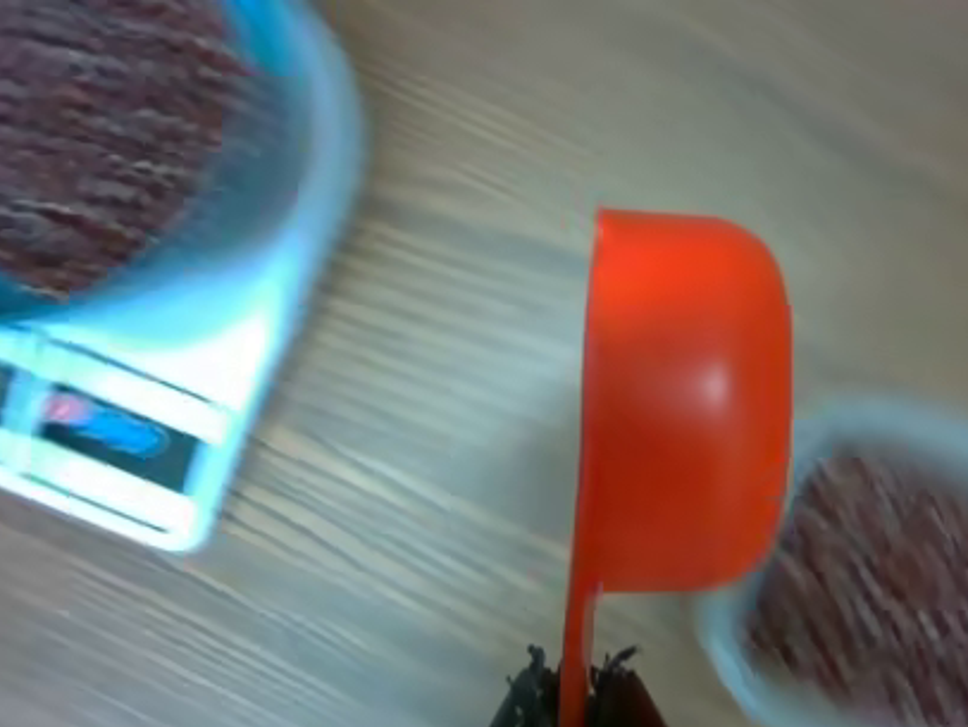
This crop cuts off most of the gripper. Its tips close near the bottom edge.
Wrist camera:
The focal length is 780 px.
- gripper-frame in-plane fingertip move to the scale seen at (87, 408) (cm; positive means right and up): -20, -5
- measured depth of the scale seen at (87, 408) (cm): 29
